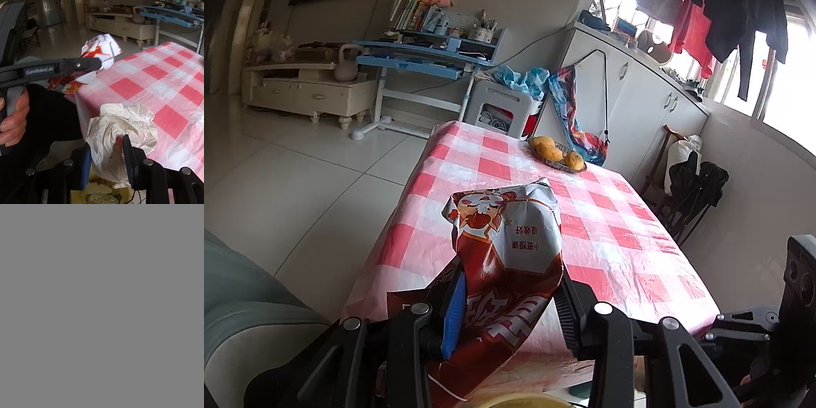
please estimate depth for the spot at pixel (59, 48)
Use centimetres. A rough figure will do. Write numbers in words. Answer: one hundred eighty-two centimetres
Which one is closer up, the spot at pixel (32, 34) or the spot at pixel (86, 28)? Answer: the spot at pixel (32, 34)
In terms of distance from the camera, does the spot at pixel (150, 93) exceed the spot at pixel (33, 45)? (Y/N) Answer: N
